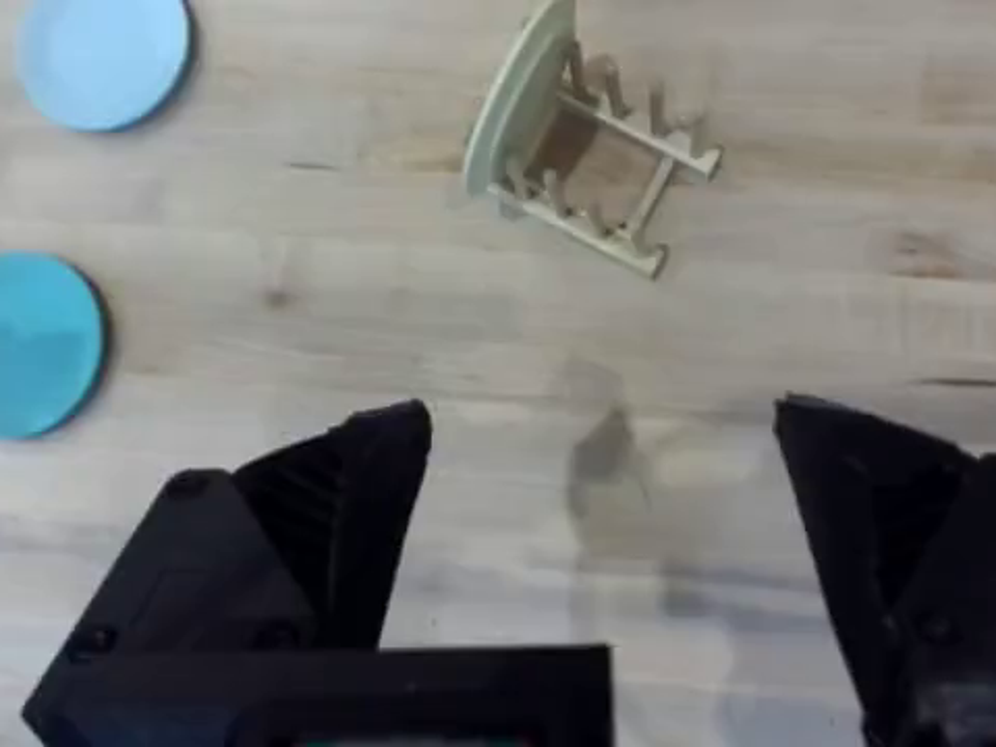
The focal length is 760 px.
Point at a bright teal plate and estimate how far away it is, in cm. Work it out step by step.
Position in the image: (19, 324)
Edge pixels: (16, 254), (16, 438)
Apparent span = 438 − 254 = 184 px
Physical span ≈ 11.5 cm
Distance from the camera = focal length × physical span ÷ apparent span = 760 × 11.5 ÷ 184 = 47.5 cm
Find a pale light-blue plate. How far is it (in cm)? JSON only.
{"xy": [102, 48], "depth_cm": 48.3}
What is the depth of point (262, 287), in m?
0.463
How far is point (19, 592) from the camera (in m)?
0.456
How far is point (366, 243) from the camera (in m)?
0.461
